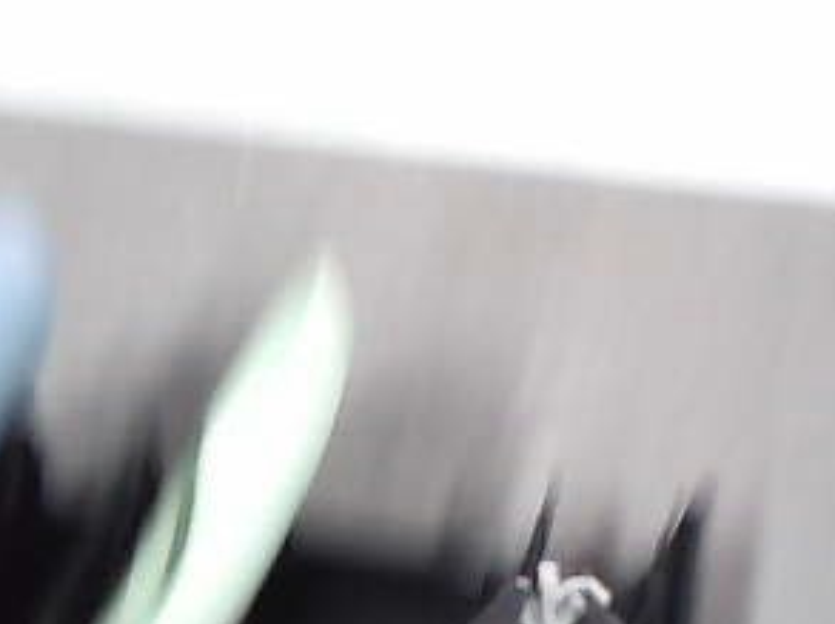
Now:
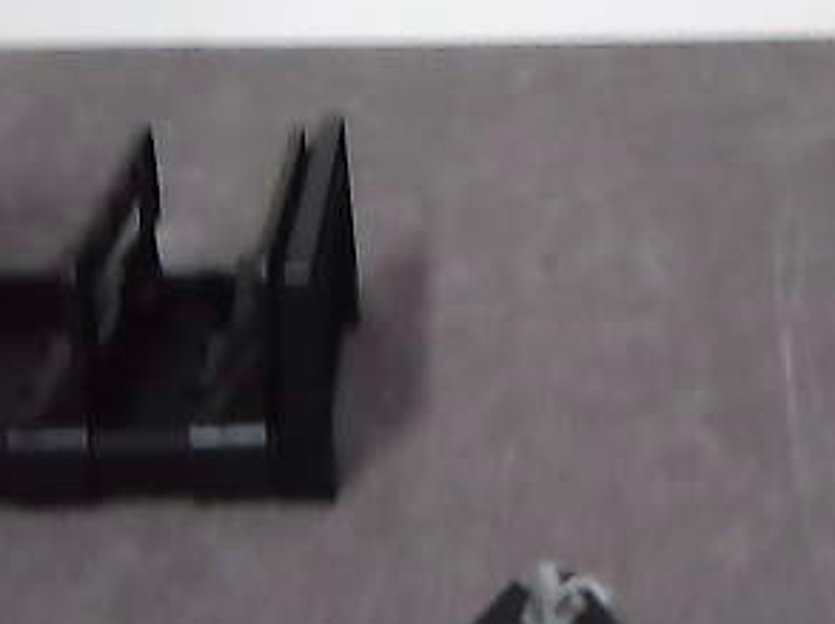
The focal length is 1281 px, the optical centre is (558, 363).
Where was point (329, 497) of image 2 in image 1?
out of view
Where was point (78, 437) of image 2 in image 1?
out of view
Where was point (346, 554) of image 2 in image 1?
out of view
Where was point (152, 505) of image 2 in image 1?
out of view
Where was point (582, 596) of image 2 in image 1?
on the gripper
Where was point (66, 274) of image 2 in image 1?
out of view
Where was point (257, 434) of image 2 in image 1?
out of view
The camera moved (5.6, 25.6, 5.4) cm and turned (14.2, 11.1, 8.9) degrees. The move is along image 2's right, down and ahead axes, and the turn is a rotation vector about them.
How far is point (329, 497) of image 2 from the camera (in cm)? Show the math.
In image 1: out of view, so can't triangulate
Estimated depth ~ 37.5 cm
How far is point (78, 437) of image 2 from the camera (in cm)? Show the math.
In image 1: out of view, so can't triangulate
Estimated depth ~ 36.5 cm
